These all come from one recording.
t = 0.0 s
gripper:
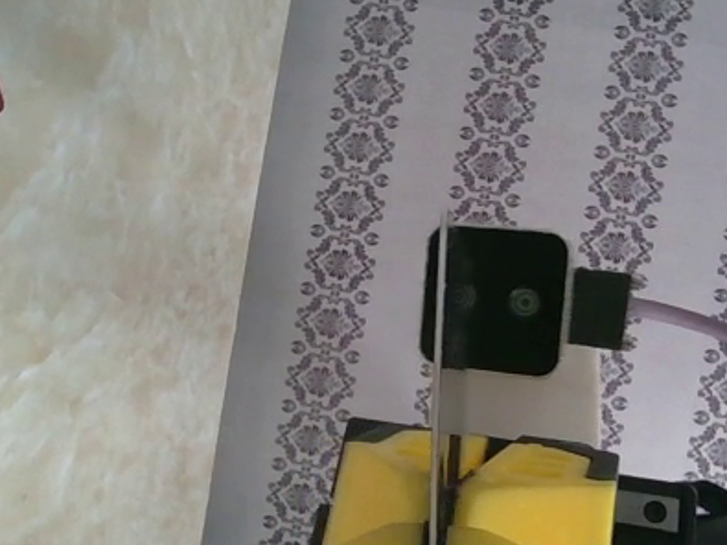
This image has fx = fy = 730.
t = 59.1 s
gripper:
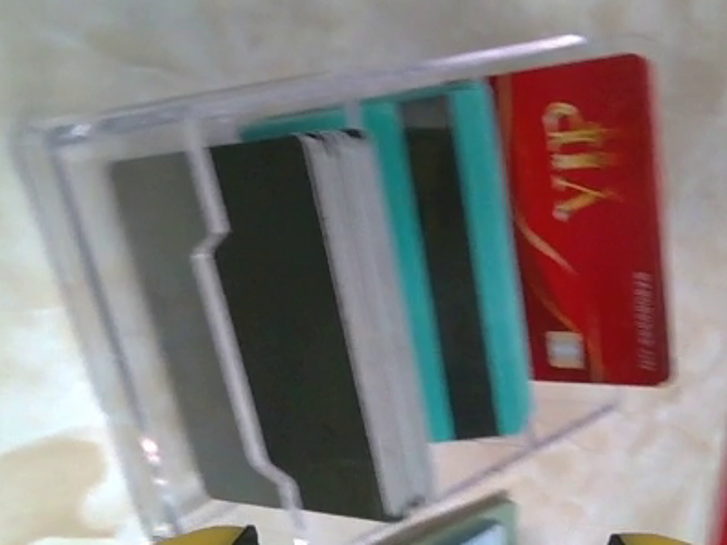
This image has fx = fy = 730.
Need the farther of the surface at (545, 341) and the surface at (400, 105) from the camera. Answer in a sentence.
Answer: It's the surface at (545, 341).
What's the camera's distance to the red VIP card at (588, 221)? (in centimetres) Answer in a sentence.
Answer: The camera is 18.0 cm from the red VIP card at (588, 221).
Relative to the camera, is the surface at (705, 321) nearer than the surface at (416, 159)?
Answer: no
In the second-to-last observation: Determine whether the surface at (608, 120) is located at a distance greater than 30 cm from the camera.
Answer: yes
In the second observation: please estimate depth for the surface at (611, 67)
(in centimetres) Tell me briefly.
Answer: 16.6 cm.
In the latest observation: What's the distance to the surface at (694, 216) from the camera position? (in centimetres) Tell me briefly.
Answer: About 34.6 cm.
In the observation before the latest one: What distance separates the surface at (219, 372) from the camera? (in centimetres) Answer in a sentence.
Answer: It's roughly 65.5 cm from the lens.
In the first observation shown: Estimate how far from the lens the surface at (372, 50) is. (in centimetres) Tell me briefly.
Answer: Estimated at 74.0 cm.
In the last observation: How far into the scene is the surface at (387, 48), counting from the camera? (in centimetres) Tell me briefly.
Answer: Approximately 22.0 cm.
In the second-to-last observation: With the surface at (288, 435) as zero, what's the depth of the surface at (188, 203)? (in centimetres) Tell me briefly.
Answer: Roughly -19.2 cm.
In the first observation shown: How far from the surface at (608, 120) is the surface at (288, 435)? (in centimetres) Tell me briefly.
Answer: About 44.4 cm, straight-line.
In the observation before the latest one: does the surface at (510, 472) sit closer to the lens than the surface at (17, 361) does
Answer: yes
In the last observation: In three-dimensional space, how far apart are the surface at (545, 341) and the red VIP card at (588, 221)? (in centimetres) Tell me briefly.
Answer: Straight line: 3.7 cm.
